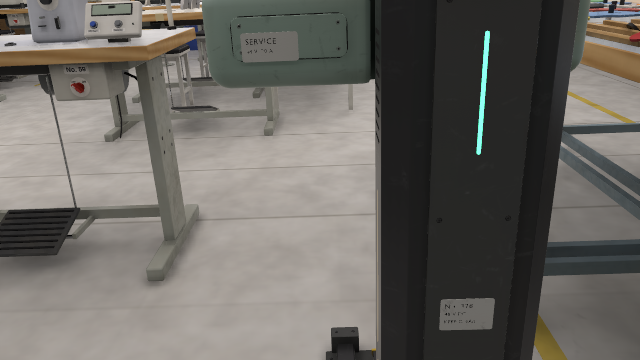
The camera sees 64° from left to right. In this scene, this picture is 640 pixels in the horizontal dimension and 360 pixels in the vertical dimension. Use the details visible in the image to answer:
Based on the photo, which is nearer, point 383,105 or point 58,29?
point 383,105

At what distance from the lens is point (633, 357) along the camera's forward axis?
127.0 cm

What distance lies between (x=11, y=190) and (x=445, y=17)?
2.685 meters

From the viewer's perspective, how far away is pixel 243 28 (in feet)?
1.415

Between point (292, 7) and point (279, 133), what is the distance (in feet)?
9.324

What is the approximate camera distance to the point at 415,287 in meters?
0.441

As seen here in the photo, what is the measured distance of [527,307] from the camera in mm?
449

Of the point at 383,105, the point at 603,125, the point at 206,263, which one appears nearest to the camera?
the point at 383,105

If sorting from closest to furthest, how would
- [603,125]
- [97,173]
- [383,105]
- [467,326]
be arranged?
[383,105] < [467,326] < [603,125] < [97,173]

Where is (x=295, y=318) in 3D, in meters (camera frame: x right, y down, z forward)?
(-0.070, 0.395, 1.473)

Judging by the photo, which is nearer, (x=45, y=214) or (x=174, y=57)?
(x=45, y=214)

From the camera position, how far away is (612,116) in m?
3.299

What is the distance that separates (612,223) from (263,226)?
4.331 ft

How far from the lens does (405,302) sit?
44.8 cm

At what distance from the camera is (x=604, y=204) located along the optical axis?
2090 mm

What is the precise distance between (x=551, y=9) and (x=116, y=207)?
6.102ft

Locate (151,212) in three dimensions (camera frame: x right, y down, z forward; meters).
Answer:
(-0.635, 0.122, 1.947)

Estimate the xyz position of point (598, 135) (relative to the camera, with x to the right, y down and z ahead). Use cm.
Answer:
(158.5, -25.3, 294.2)

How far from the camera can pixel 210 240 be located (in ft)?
6.368

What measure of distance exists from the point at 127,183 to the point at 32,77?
4122 mm

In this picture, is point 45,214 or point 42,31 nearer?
point 42,31

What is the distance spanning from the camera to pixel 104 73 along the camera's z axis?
145.6 centimetres

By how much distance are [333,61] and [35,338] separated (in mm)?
1389
